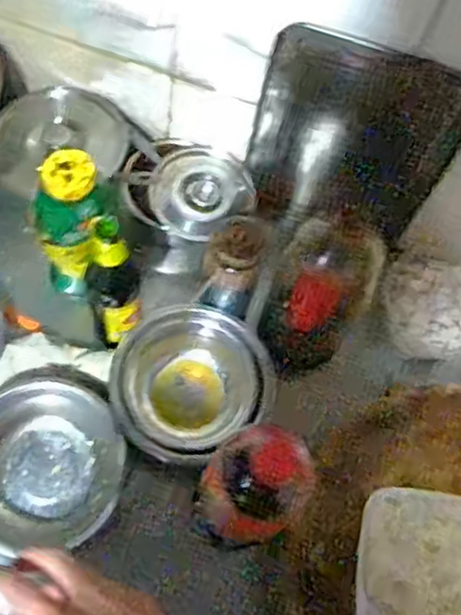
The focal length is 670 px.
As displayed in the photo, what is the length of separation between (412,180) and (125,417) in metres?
0.43

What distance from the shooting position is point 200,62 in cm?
76.9

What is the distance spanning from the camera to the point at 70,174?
0.67 metres

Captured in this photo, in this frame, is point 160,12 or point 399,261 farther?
point 399,261

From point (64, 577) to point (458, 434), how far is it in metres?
0.48

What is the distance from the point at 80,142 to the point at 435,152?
430 millimetres

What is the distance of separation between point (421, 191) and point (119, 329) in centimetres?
39.3

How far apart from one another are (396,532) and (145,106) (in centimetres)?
57.0

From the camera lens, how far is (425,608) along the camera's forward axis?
25.83 inches

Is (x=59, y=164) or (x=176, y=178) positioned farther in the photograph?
(x=176, y=178)

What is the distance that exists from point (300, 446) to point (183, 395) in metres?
0.29

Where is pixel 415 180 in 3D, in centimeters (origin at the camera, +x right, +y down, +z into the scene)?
(21.6, -15.1, 80.6)

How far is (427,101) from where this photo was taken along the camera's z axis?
734mm

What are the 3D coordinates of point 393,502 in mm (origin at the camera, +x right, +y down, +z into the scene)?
(158, 189, 688)

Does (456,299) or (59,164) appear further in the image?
(456,299)

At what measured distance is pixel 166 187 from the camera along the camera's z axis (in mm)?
862

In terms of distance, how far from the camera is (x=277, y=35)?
684 mm

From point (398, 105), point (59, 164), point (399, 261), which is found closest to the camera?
point (59, 164)

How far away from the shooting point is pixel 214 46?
28.71 inches

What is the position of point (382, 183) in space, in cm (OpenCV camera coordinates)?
(18.4, -15.3, 83.6)

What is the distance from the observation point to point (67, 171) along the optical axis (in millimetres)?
671

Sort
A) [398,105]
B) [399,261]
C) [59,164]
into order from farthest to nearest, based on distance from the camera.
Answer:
[399,261] > [398,105] > [59,164]

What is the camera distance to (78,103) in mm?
827
